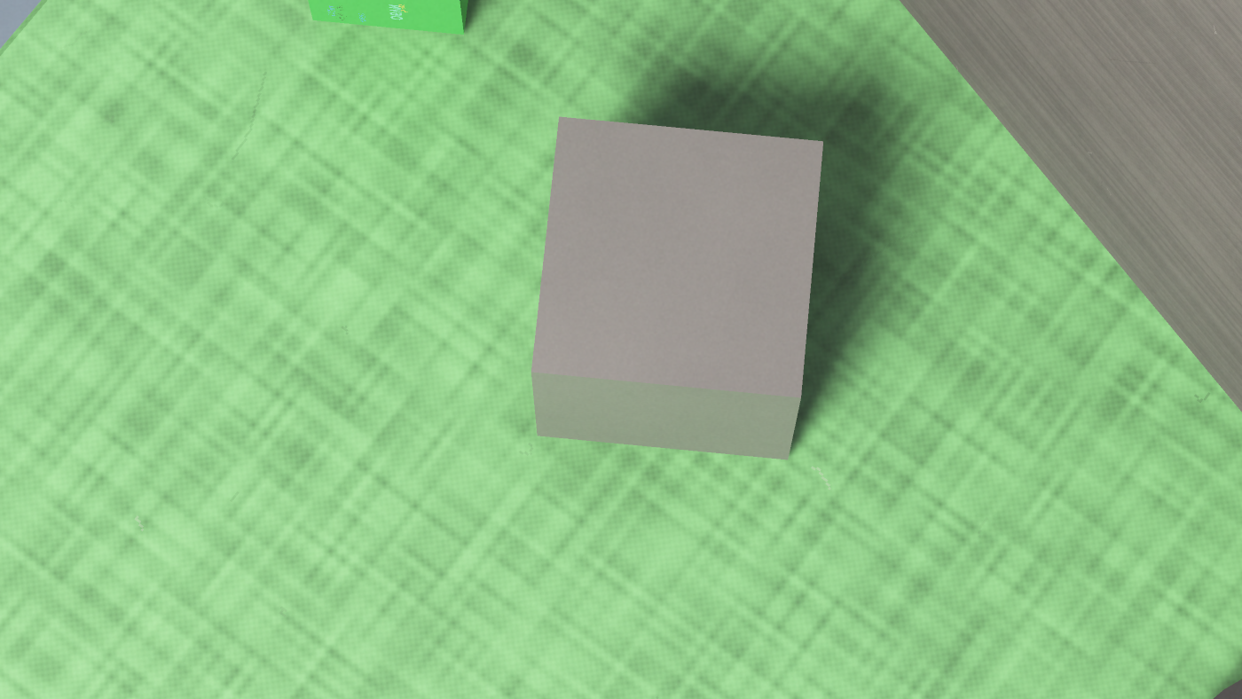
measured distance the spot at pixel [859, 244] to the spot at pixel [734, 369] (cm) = 8.1
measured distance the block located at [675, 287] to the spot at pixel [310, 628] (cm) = 12.1
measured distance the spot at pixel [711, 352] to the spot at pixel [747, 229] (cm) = 2.9
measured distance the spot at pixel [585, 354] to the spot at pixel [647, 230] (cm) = 3.1
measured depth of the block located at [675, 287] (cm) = 74.8
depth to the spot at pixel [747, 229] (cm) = 75.2
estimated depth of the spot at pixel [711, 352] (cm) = 74.4
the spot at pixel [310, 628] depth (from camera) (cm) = 78.8
